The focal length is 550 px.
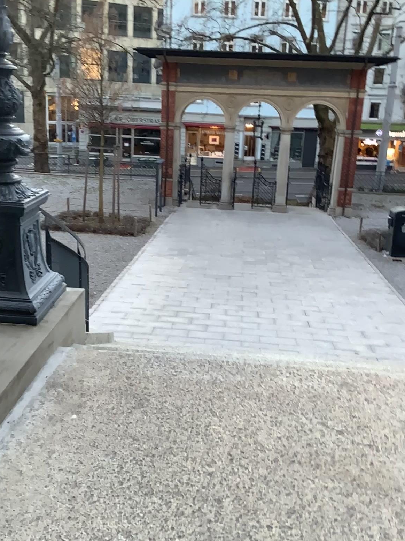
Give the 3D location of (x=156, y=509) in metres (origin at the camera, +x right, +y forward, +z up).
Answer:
(-0.18, 2.23, -0.94)

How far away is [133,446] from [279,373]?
1113 millimetres

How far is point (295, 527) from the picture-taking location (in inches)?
85.6

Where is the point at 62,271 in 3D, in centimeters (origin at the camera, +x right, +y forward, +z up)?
(-117, 464, 0)

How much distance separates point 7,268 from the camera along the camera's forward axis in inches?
136

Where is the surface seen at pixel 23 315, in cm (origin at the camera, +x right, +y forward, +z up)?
(-111, 344, -28)

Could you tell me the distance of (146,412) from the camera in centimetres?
290

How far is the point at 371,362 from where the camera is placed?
12.6 ft

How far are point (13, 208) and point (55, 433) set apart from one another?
1.41 m

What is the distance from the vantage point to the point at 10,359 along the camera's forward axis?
2.99 m

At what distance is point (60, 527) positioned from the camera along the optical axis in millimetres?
2113

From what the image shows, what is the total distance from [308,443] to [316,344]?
61.9 inches

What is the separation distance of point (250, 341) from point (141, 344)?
85cm

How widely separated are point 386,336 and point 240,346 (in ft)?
3.96

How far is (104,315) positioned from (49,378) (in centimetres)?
175

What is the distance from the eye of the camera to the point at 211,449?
2622 millimetres

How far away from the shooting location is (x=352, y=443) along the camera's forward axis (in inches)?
107

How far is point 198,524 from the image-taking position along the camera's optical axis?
2163mm
